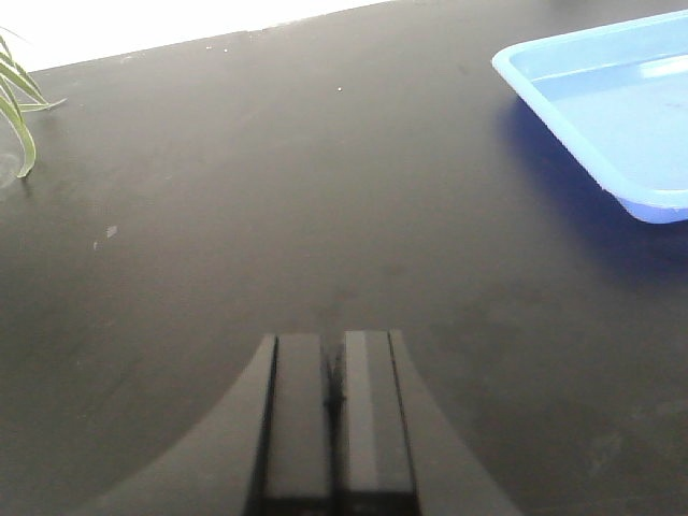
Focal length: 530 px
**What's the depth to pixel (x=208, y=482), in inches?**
Roughly 3 inches

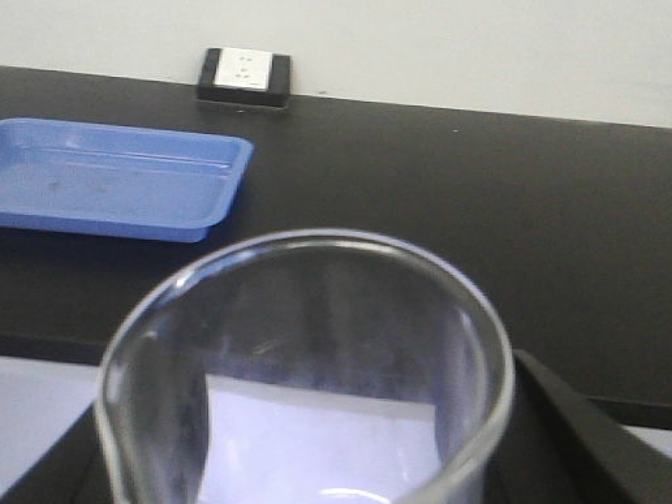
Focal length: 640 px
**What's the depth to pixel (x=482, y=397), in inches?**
Roughly 4 inches

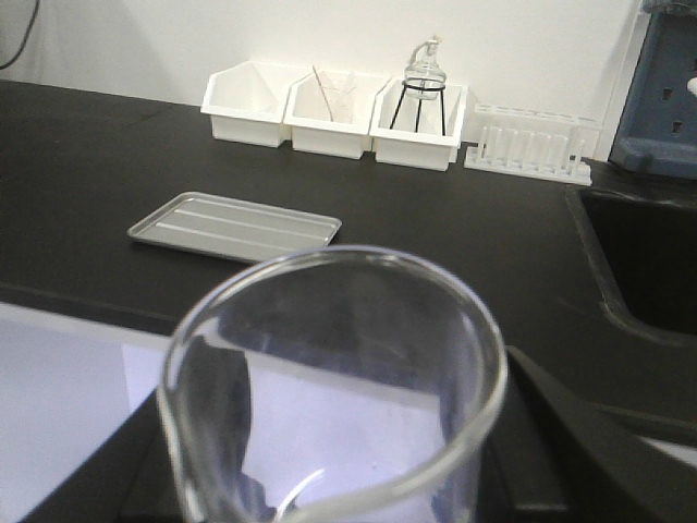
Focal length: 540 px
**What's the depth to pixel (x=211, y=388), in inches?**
Roughly 4 inches

